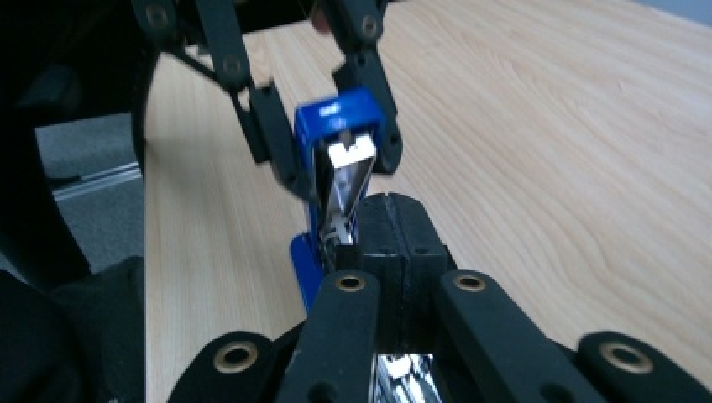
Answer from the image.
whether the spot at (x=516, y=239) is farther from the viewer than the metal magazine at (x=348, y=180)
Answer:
yes
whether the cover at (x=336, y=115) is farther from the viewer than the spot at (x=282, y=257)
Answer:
no
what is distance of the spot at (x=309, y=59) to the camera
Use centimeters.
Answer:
Its depth is about 41.4 cm.
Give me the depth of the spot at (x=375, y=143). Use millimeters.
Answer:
Its depth is about 112 mm.
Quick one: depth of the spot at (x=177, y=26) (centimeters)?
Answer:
Roughly 10.6 cm.
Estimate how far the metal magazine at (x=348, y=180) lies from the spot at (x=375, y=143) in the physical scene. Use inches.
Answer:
They're about 0.6 in apart.
